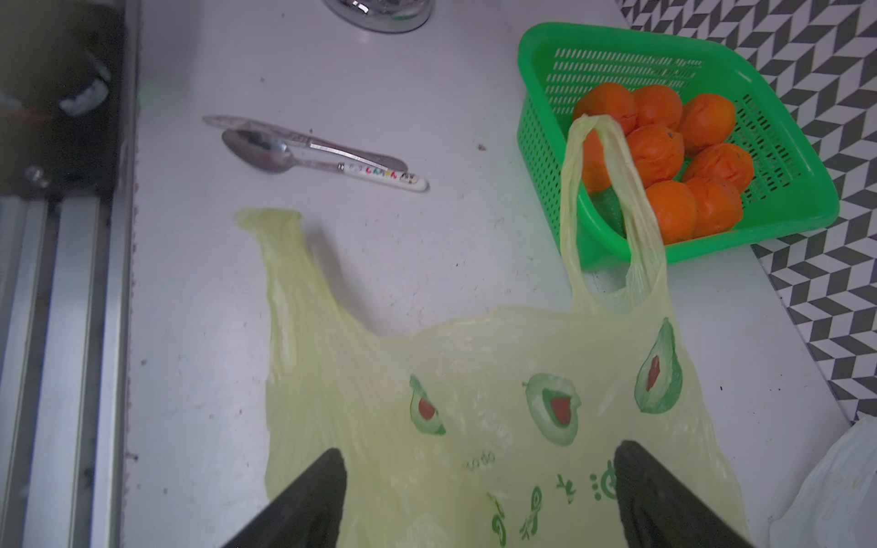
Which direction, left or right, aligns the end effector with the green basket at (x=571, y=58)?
The green basket at (x=571, y=58) lies to the gripper's right.
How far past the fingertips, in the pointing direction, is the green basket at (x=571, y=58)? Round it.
The approach depth from the fingertips to the green basket at (x=571, y=58) is about 37 centimeters.
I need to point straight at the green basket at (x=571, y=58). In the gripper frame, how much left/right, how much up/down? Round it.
In the gripper frame, pointing the fingers straight at the green basket at (x=571, y=58) calls for a shift of 12 centimeters right and 15 centimeters up.
